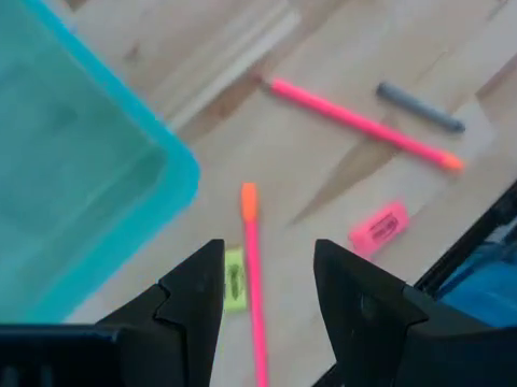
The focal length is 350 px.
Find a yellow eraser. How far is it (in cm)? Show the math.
Location: (235, 281)
Endpoints: (235, 247), (235, 312)
Apparent size = 312 − 247 = 65 px
Physical size ≈ 5.0 cm
Distance = focal length × physical size / apparent size = 350 × 5.0 / 65 = 26.9 cm
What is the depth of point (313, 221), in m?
0.264
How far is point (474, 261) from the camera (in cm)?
30.3
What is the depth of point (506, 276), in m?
0.285
